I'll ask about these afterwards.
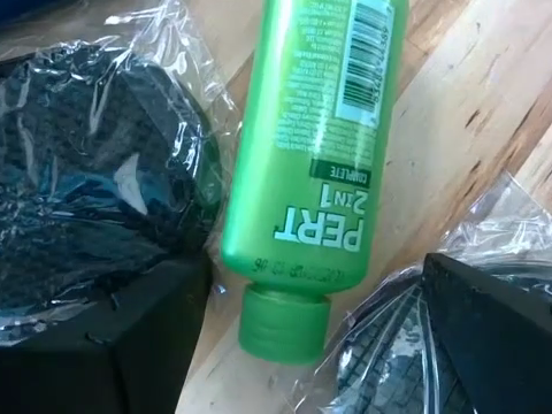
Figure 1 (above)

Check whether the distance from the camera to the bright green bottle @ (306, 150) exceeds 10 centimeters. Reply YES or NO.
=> NO
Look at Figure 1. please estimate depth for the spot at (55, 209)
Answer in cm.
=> 8.9 centimeters
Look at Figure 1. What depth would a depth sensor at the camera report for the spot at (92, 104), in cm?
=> 8.9 centimeters
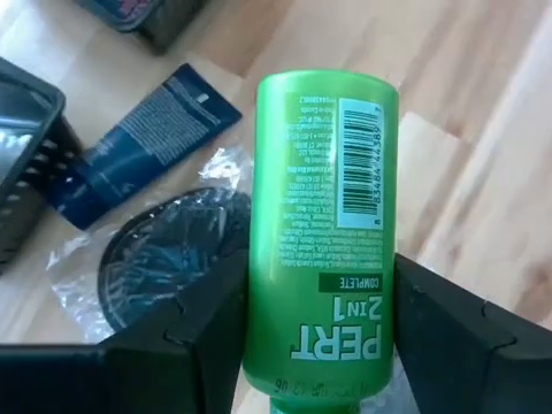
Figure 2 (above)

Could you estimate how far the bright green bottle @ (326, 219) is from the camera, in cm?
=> 8.1 centimeters
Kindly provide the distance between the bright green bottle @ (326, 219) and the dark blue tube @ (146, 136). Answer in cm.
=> 13.6 centimeters
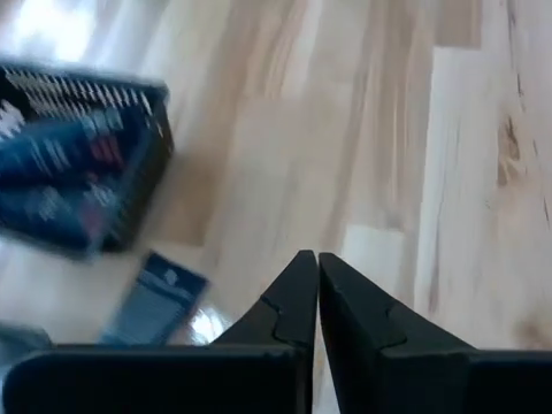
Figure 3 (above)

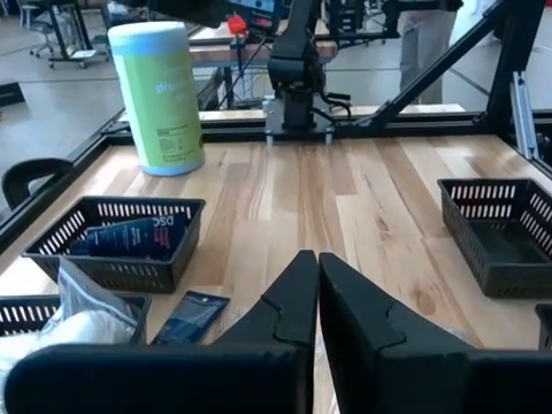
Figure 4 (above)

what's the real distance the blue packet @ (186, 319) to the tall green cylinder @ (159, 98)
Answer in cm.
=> 33.7 centimeters
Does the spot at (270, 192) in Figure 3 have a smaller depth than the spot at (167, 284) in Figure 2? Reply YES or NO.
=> NO
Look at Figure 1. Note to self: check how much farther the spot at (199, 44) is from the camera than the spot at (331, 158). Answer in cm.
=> 2.2 centimeters
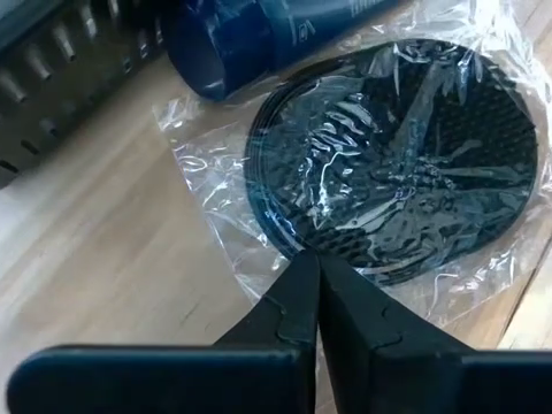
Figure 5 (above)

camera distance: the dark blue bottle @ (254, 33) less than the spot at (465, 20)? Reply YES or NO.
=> YES
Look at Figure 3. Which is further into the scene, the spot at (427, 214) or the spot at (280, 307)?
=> the spot at (427, 214)
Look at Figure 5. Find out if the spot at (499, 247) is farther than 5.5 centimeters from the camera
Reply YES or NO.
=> YES
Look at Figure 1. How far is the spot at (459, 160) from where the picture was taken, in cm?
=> 10.5 centimeters
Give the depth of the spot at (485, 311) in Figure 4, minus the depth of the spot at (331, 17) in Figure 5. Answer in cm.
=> 22.3 centimeters
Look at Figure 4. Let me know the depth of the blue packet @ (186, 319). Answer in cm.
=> 32.6 centimeters
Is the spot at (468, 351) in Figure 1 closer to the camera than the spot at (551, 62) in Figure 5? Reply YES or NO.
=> YES
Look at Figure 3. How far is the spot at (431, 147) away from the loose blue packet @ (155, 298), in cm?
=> 19.8 centimeters
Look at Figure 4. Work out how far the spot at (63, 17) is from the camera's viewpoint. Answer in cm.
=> 507.5 centimeters
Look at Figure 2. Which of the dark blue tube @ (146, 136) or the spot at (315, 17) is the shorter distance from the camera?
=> the dark blue tube @ (146, 136)
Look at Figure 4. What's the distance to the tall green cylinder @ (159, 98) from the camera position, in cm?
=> 53.1 centimeters
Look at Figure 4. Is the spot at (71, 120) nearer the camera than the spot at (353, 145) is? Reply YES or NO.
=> NO
